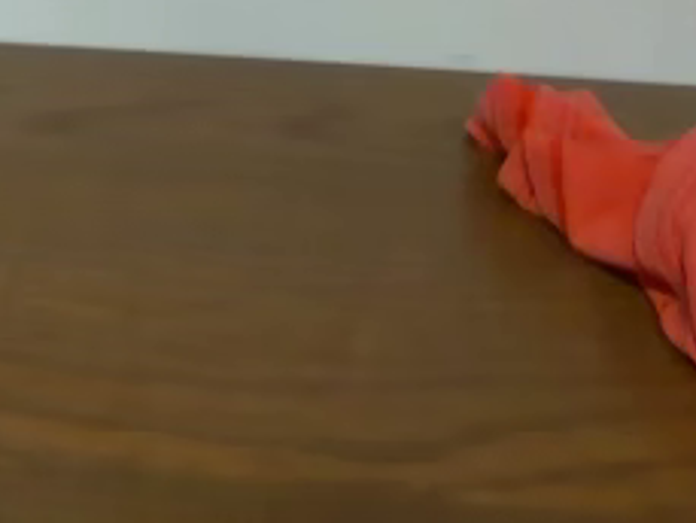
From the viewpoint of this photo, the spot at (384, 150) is 52 centimeters away.
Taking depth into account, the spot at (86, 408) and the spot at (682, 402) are 22 centimeters apart.
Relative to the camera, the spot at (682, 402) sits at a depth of 38 centimeters.
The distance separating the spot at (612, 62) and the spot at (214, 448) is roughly 38 centimeters.
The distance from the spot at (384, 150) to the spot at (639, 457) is 22 centimeters.
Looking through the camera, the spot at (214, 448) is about 33 centimeters away.
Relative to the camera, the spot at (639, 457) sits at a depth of 35 centimeters.
